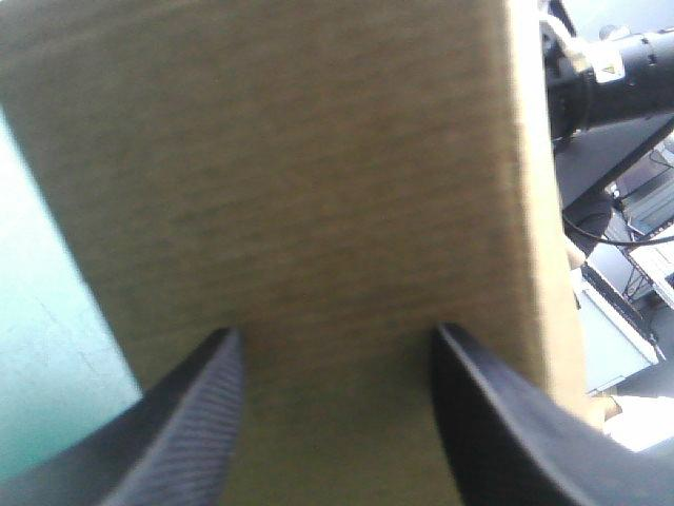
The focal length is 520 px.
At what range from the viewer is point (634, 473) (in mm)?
63

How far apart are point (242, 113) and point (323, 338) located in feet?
0.176

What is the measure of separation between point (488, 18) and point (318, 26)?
32 millimetres

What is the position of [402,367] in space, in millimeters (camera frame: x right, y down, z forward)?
(16, 33, 122)

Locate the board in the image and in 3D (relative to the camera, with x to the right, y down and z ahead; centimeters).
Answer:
[316,158], at (-0.3, -1.4, 10.7)

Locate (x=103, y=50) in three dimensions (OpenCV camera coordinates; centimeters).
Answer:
(-4.5, -3.5, 10.3)

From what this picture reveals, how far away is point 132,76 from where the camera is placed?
0.341ft

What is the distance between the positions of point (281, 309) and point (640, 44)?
35.5 cm

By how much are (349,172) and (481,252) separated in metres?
0.033

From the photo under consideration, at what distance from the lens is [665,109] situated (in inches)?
14.14

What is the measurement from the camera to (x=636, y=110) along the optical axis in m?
0.361

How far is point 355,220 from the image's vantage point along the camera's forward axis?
111 millimetres

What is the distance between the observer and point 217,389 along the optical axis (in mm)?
98

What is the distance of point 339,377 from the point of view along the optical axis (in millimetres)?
124

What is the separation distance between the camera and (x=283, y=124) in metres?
0.105
